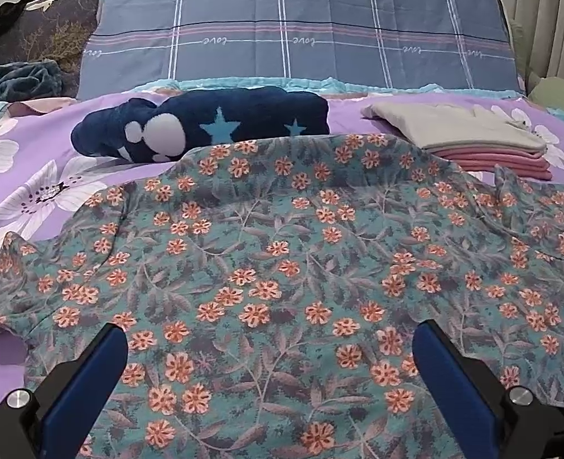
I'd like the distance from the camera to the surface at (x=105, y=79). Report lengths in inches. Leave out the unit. 29.9
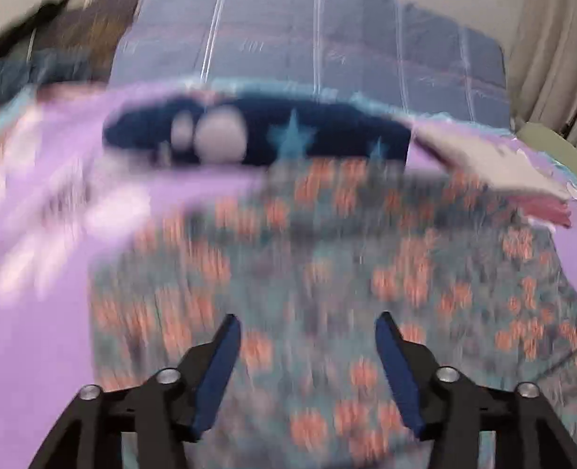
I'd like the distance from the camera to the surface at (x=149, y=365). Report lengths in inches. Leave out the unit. 5.2
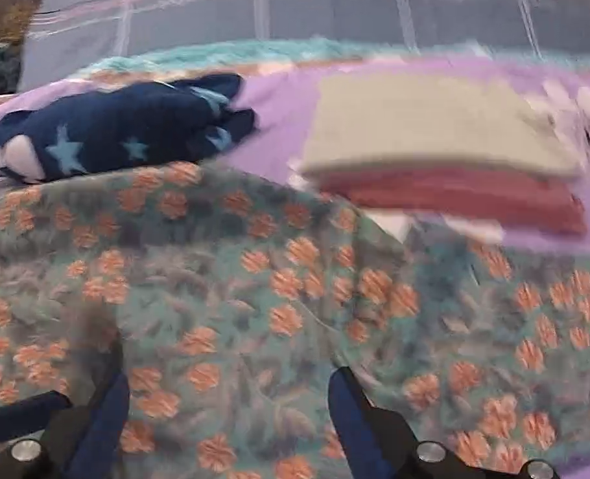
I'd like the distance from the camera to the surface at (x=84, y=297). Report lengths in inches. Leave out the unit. 9.3
